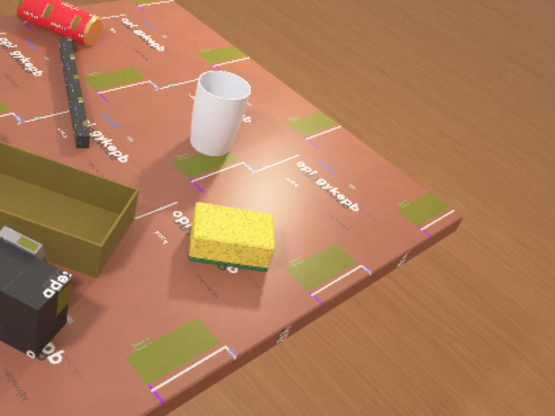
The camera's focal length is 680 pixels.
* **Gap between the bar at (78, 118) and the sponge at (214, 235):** 7.4 in
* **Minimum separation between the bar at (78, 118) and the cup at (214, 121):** 5.5 in
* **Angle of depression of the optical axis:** 39°
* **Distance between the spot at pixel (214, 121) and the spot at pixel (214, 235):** 7.9 in
